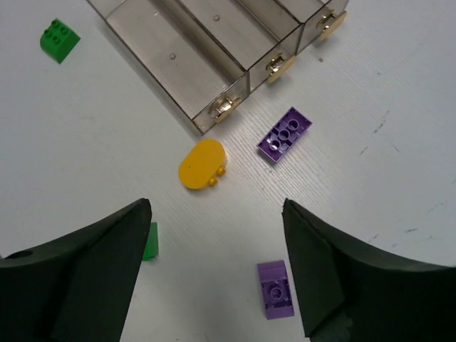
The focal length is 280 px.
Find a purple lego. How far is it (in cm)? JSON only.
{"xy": [293, 124], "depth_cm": 33.5}
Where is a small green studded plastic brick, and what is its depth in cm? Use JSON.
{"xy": [59, 39], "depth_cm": 36.7}
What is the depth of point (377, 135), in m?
0.34
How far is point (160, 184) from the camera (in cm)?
35.5
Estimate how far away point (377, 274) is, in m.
0.05
